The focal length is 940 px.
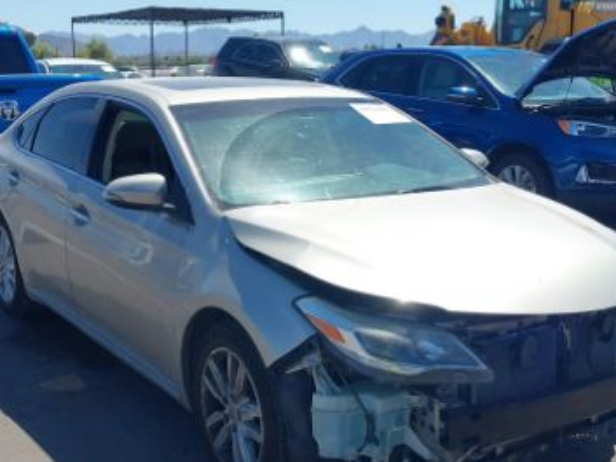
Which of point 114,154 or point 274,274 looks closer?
point 274,274

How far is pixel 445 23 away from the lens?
1798cm

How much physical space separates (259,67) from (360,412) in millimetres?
13137

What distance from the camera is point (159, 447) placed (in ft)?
14.3

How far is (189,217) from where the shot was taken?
409cm

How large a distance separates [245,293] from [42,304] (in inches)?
101

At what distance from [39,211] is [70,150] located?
45 cm

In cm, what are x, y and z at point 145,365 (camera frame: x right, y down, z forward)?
(-78, 64, 447)

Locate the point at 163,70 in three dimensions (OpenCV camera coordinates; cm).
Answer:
(-696, -770, 4522)

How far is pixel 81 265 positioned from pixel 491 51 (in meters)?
6.03

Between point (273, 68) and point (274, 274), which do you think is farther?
point (273, 68)

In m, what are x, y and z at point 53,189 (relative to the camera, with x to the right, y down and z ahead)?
(-1.45, -0.24, 5.34)

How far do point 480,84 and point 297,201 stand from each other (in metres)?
5.35

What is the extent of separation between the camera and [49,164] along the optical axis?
5.50 meters

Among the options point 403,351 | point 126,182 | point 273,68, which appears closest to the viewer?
point 403,351

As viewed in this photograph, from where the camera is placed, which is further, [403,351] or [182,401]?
[182,401]

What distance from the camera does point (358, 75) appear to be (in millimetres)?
10386

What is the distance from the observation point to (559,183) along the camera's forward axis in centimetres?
849

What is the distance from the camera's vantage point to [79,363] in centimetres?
546

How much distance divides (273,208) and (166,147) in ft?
2.25

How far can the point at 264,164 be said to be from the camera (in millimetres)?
4423

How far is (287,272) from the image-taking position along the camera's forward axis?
3.59 meters

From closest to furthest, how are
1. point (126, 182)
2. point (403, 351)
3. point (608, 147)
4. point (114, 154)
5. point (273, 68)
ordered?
point (403, 351) → point (126, 182) → point (114, 154) → point (608, 147) → point (273, 68)
